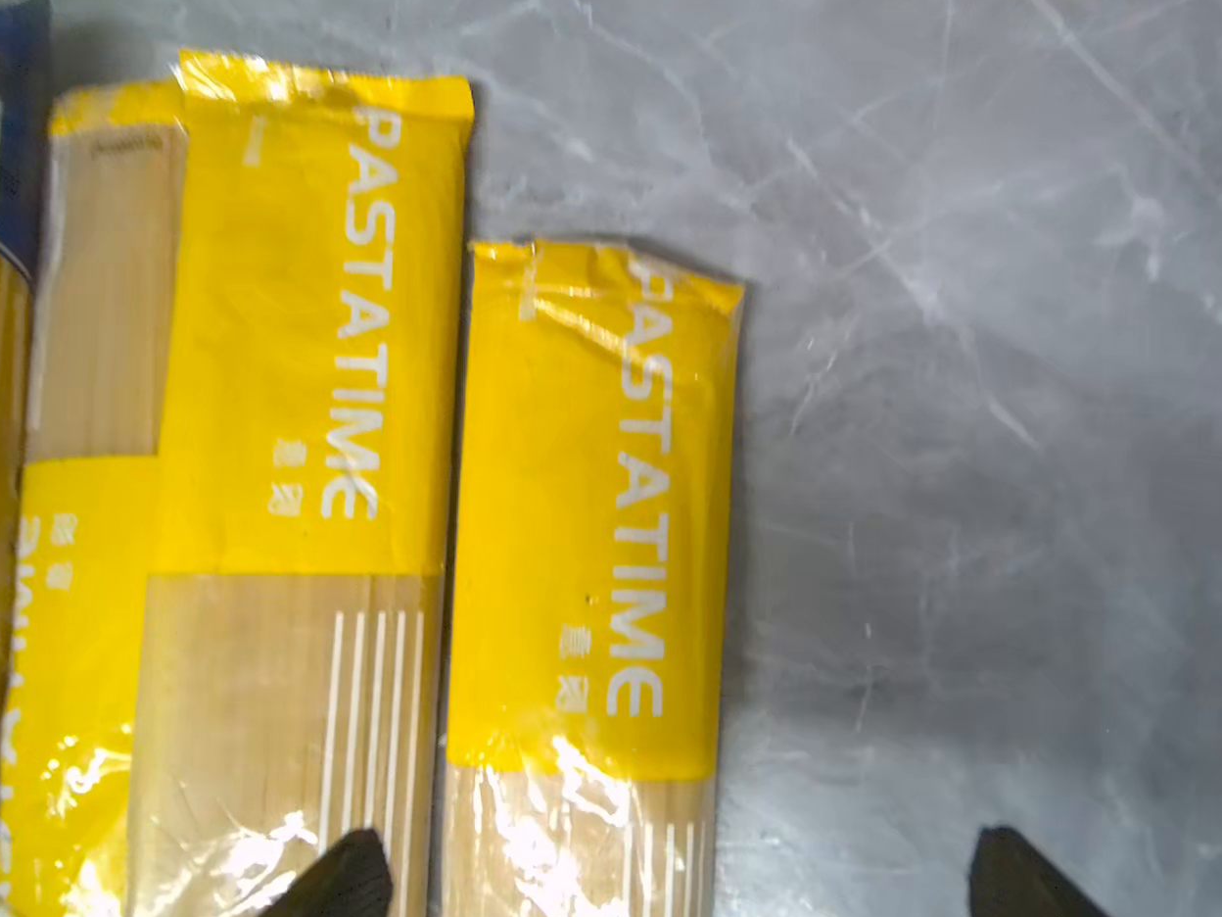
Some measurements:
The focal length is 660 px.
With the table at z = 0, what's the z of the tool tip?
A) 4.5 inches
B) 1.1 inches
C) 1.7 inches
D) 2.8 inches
A
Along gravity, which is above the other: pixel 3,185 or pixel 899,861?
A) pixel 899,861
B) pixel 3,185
B
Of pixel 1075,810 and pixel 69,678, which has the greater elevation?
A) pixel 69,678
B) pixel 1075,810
A
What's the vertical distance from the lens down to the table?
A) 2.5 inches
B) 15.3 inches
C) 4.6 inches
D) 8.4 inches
D
